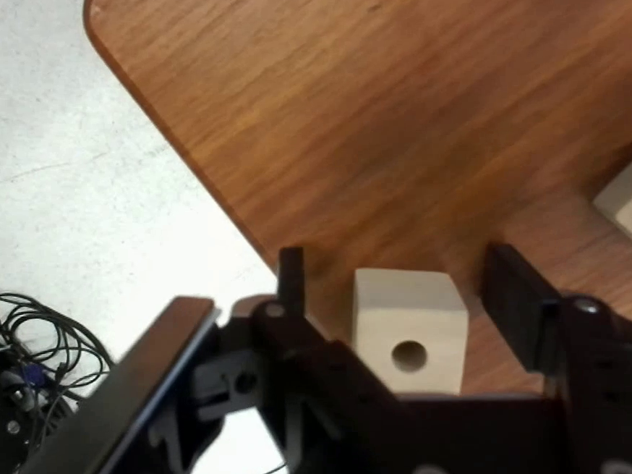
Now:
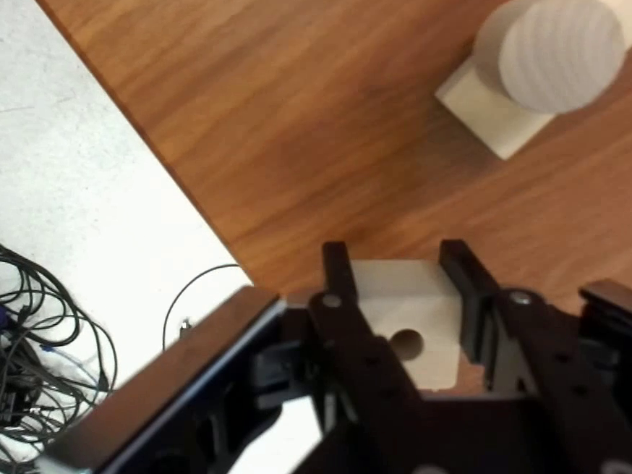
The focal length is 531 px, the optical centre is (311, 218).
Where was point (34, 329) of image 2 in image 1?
[71, 387]
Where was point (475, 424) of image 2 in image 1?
on the gripper
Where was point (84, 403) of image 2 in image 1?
hidden
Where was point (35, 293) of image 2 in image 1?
[72, 350]
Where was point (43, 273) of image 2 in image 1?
[79, 329]
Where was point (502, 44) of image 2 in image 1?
out of view
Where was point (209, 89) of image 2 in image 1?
[337, 202]
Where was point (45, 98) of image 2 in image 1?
[80, 154]
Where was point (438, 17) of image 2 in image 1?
[593, 120]
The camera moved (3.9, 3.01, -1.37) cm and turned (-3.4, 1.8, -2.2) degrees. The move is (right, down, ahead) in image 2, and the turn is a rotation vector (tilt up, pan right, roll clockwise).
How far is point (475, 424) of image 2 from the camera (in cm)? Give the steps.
In image 1: it moves with the camera, so can't triangulate
Depth ≈ 9.0 cm
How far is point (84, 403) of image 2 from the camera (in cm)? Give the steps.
In image 1: hidden, so can't triangulate
Depth ≈ 118.2 cm
